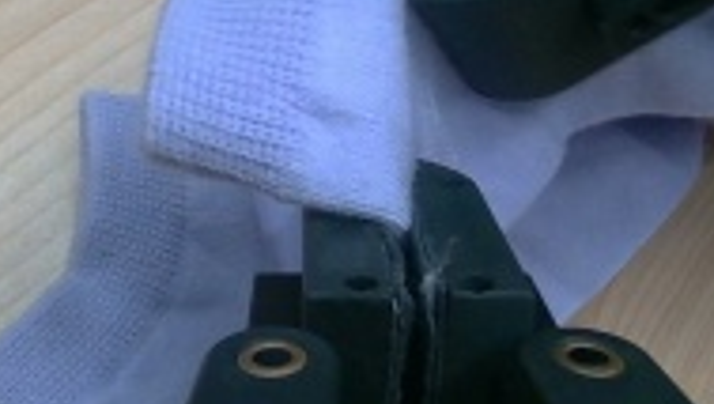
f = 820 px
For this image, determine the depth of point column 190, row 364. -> About 136 mm from the camera.
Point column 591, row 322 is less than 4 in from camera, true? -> No.
